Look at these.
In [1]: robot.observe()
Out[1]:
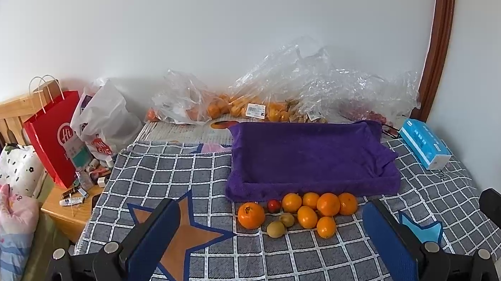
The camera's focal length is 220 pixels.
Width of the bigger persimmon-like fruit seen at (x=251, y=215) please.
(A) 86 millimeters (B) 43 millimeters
(B) 43 millimeters
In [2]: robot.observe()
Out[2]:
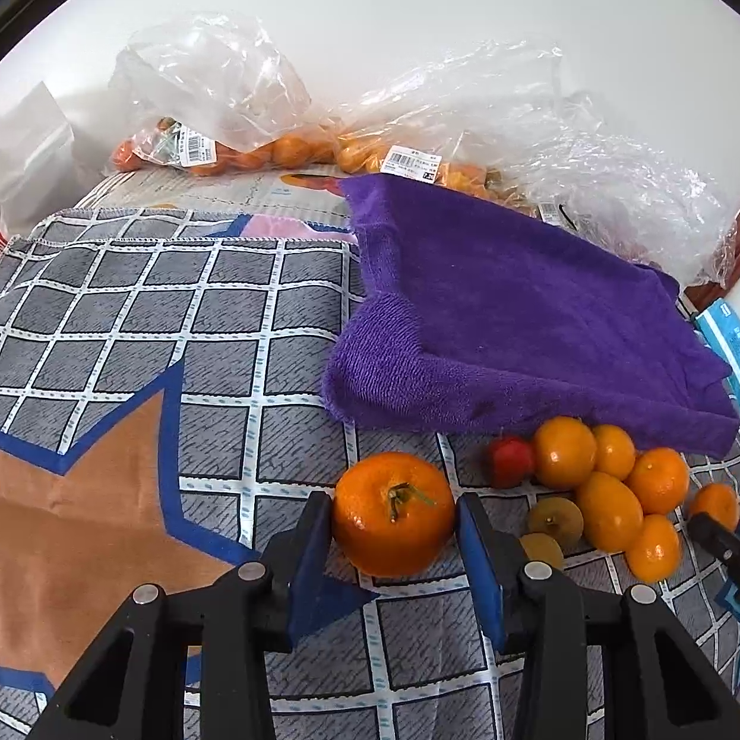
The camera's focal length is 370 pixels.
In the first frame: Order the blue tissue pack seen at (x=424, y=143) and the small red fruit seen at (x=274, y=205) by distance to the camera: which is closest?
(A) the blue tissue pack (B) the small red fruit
(B) the small red fruit
